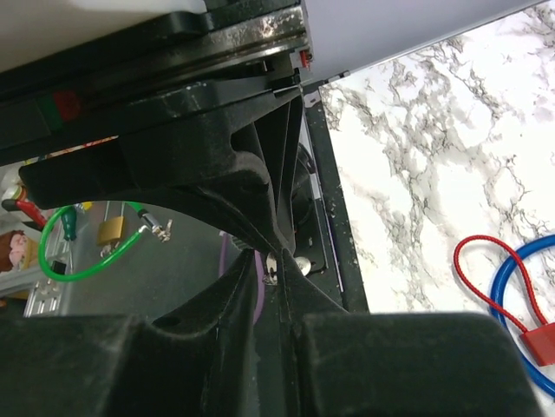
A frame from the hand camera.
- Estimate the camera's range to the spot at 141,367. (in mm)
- Depth: 37 mm.
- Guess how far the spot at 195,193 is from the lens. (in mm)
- 107 mm or so.
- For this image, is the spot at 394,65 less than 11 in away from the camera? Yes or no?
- No.
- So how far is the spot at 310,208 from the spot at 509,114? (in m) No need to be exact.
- Roughly 0.30 m.
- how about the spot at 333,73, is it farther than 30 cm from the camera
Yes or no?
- Yes.
